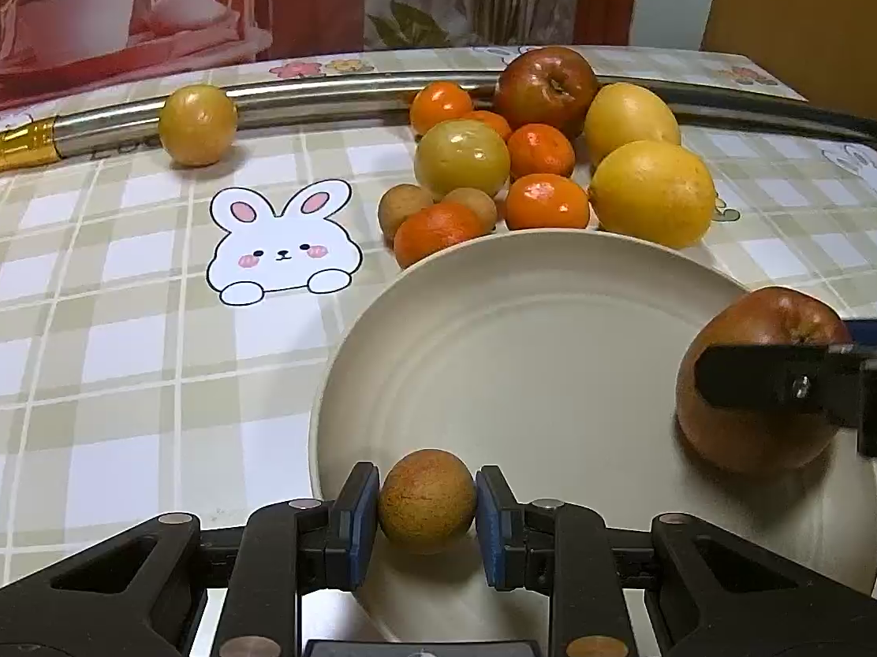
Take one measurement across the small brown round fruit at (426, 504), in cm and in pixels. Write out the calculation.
Real size: about 2.6 cm
Edge pixels: (415, 552), (440, 450)
Size in the image = sqrt((440 - 415)^2 + (552 - 450)^2) = 105 px
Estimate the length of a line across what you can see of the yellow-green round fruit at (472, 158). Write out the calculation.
Real size: about 4.6 cm
Edge pixels: (415, 158), (509, 158)
Size in the image = 509 - 415 = 94 px
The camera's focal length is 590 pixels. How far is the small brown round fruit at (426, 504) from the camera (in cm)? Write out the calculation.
Depth = focal length * real size / size in the image = 590 * 2.6 / 105 = 14.6 cm
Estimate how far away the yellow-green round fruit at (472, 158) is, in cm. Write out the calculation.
Depth = focal length * real size / size in the image = 590 * 4.6 / 94 = 28.9 cm
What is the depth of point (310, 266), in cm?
25.5
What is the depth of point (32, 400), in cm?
19.2
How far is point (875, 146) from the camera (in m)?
0.44
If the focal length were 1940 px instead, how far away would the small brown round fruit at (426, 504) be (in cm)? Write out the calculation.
Depth = focal length * real size / size in the image = 1940 * 2.6 / 105 = 48.0 cm
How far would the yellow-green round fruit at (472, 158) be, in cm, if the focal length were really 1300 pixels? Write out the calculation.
Depth = focal length * real size / size in the image = 1300 * 4.6 / 94 = 63.6 cm
